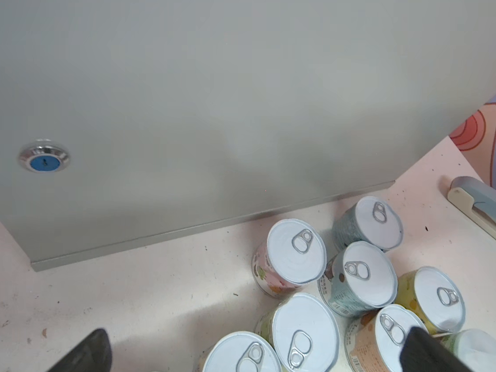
### Any idea how wide the pink-labelled can near (289, 259) is?
[1] 96.3 centimetres
[2] 9.3 centimetres
[3] 20.2 centimetres
[4] 44.1 centimetres
2

### Find the distance between the pink-labelled can near (289, 259) and the camera.
[1] 55.8 centimetres
[2] 33.6 centimetres
2

